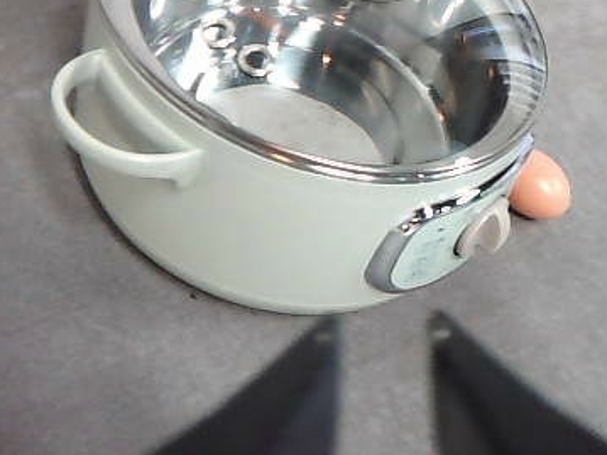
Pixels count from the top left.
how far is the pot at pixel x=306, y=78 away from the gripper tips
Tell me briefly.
40.8 cm away.
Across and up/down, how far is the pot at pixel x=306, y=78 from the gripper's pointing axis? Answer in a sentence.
Go 5.3 cm to the left and 4.6 cm down.
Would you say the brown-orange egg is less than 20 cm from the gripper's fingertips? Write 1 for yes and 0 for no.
0
